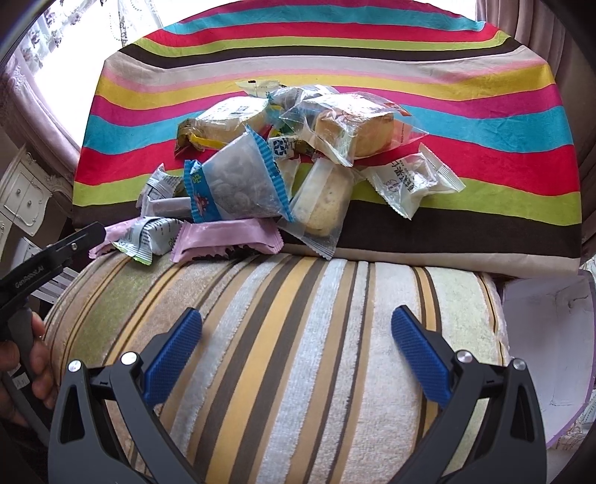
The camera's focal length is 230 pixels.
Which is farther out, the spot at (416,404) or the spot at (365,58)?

The spot at (365,58).

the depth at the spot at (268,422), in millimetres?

78mm.

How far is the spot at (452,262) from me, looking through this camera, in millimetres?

161mm.

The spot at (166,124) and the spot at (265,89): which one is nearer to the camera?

The spot at (265,89).

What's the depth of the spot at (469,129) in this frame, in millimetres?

221mm.

